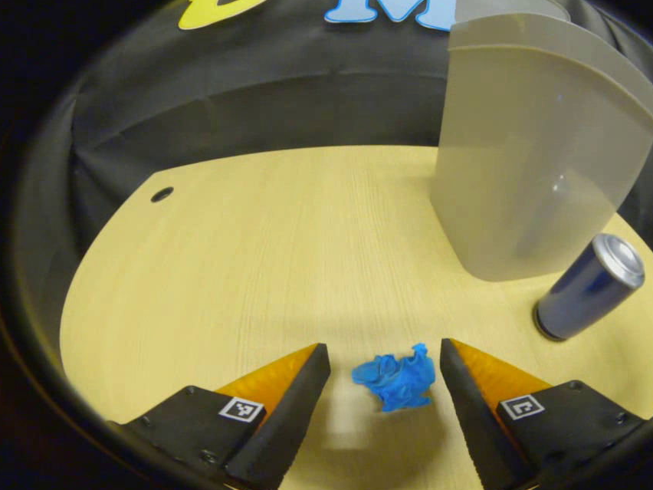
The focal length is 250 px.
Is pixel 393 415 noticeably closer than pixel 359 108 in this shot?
Yes

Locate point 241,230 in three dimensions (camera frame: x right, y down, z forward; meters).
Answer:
(-0.119, -0.022, 0.328)

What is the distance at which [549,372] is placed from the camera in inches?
4.99

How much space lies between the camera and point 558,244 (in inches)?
6.46

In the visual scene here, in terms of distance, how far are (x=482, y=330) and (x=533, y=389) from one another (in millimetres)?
136

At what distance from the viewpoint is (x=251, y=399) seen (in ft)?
0.287

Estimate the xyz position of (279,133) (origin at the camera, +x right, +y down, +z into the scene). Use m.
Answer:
(-0.133, -0.311, 0.554)

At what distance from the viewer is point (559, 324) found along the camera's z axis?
0.135m

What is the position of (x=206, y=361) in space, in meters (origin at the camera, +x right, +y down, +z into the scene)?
(-0.123, 0.123, 0.191)

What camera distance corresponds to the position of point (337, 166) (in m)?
0.441

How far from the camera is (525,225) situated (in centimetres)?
15.4

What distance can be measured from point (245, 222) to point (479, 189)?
30.0cm

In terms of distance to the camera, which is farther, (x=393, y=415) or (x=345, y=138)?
(x=345, y=138)

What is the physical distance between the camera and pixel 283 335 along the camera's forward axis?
209mm

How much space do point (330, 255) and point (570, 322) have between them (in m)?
0.264

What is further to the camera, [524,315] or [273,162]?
[273,162]

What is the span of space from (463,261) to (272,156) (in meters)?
0.459

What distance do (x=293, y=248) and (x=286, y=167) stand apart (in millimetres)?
246

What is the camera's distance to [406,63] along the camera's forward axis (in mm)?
402

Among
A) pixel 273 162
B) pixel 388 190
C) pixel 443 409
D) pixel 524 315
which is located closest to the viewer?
pixel 443 409

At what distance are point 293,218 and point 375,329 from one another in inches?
7.95

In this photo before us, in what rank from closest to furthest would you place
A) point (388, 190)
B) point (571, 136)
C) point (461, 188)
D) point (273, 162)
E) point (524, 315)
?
point (571, 136)
point (524, 315)
point (461, 188)
point (388, 190)
point (273, 162)

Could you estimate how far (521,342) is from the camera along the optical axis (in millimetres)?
160
